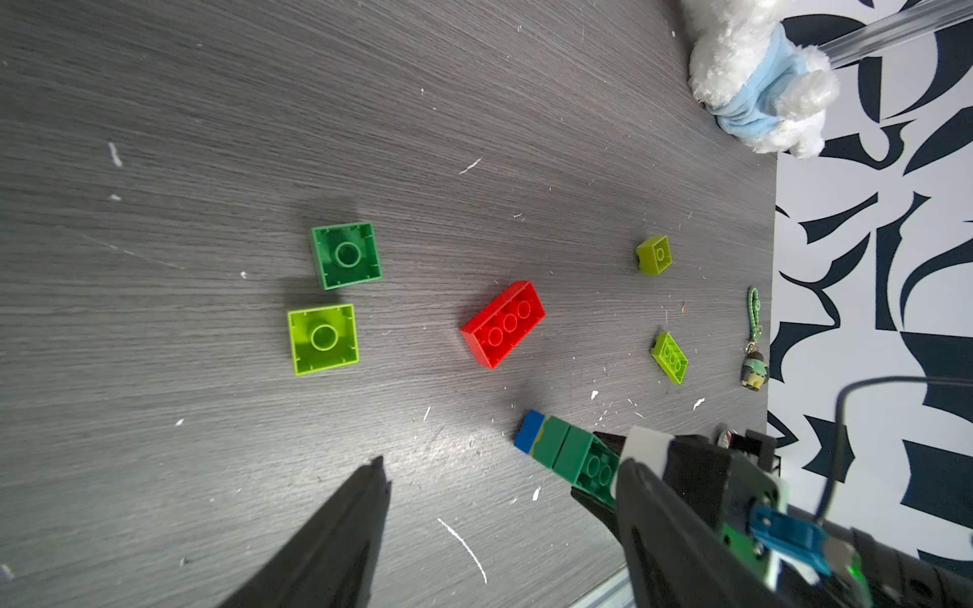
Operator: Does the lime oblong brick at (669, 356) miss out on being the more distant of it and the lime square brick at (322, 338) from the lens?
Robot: no
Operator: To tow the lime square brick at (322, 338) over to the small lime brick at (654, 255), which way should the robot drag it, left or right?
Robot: right
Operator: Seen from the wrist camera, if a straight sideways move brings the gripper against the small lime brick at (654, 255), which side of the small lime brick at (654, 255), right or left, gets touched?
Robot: left
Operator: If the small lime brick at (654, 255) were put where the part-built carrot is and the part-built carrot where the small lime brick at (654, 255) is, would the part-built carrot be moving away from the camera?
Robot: yes
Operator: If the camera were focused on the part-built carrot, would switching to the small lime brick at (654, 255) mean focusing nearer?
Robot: no
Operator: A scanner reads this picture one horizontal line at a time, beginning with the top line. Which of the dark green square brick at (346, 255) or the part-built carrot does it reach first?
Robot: the dark green square brick
